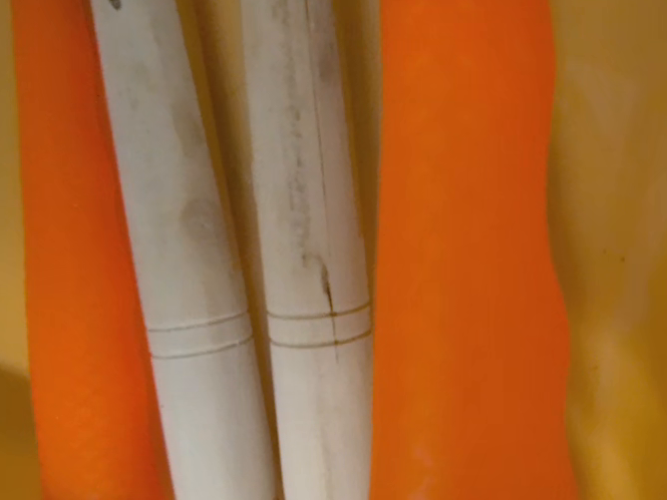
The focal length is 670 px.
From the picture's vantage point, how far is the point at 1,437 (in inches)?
7.77

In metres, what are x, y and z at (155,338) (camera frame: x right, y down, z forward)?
(-0.041, 0.020, 0.165)

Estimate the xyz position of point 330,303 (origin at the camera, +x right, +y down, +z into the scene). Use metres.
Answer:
(0.000, 0.012, 0.151)

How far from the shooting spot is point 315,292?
0.150 m

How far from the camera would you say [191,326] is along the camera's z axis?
16.1 centimetres

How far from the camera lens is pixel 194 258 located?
0.527 ft

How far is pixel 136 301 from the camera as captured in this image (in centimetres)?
17.6

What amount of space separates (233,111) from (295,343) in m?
0.054

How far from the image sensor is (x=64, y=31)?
0.556ft

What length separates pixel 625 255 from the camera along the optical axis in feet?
0.473

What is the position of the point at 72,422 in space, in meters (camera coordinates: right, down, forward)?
(-0.064, 0.041, 0.176)

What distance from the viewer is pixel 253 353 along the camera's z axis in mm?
170

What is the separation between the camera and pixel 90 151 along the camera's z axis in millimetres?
171

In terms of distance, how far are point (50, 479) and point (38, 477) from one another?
1.3cm
